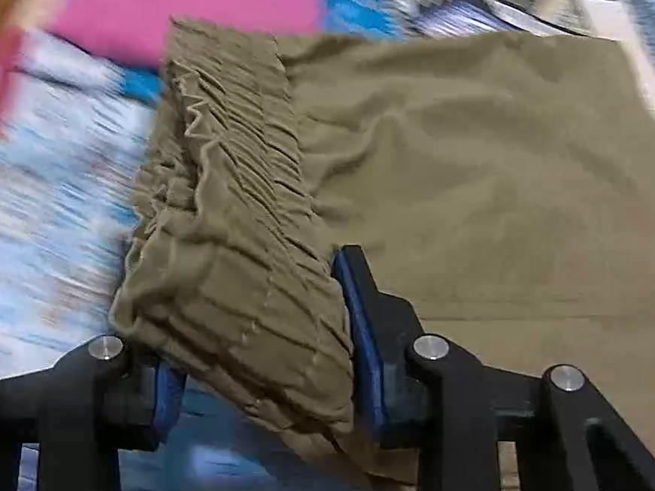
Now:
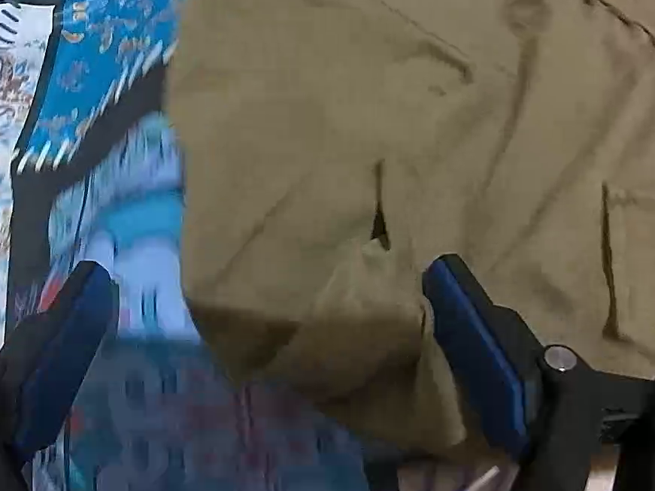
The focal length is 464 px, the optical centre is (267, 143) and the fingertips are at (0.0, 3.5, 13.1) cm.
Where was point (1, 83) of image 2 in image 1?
[101, 163]
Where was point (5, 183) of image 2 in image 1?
[105, 248]
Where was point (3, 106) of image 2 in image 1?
[107, 184]
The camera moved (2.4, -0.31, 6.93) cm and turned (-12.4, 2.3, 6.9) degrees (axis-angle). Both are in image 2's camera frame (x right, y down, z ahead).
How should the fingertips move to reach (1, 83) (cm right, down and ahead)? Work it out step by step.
Match in image 1: (101, 163)
Lens distortion: too large to triangulate
Estimated depth ~ 24.0 cm
Right of the camera ~ -15.7 cm
Down from the camera ~ -3.6 cm
Offset = (right, down, depth) - fingertips = (-15.7, -3.6, 24.0) - (0.0, 3.5, 13.1) = (-15.7, -7.1, 10.9) cm
Is that point where the fingertips would close? no
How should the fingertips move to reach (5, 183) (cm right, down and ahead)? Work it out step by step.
Match in image 1: (105, 248)
Lens distortion: too large to triangulate
Estimated depth ~ 21.1 cm
Right of the camera ~ -13.5 cm
Down from the camera ~ 2.1 cm
Offset = (right, down, depth) - fingertips = (-13.5, 2.1, 21.1) - (0.0, 3.5, 13.1) = (-13.5, -1.4, 8.0) cm
Is that point where the fingertips would close? no
